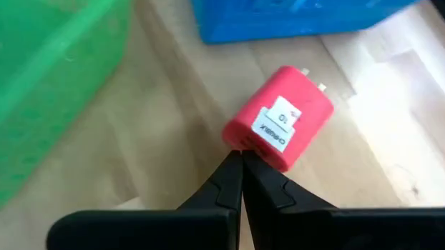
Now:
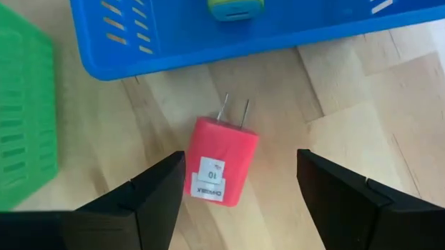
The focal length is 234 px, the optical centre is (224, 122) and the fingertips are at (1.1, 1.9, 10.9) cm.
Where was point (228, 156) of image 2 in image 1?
[306, 109]
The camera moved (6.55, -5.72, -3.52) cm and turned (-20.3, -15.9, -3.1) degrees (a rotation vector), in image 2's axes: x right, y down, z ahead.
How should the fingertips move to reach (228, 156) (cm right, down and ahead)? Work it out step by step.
Match in image 1: (306, 109)
Lens distortion: small
Corrected for the turn = (306, 109) rotated by (20.3, 15.9, 3.1) degrees = (406, 18)
Parallax in x = 406 - 228 = 178 px
Pixels from centre = 406 - 224 = 182 px
Depth = (focal length * move right - pixels from centre * move ahead) / parallax = (234 * 6.55 - 182 * (-3.52)) / 178 = (1532.7 - (-640.64)) / 178 = 2173.34 / 178 = 12.2 cm
Right of the camera = (x - centre x) * depth / focal length = (228 - 224) * 12.2 / 234 = 0.2 cm
Down from the camera = (y - centre y) * depth / focal length = (156 - 122) * 12.2 / 234 = 1.8 cm
Offset = (right, down, depth) - fingertips = (0.2, 1.8, 12.2) - (1.1, 1.9, 10.9) = (-0.9, -0.1, 1.3) cm
Between the fingers? maybe
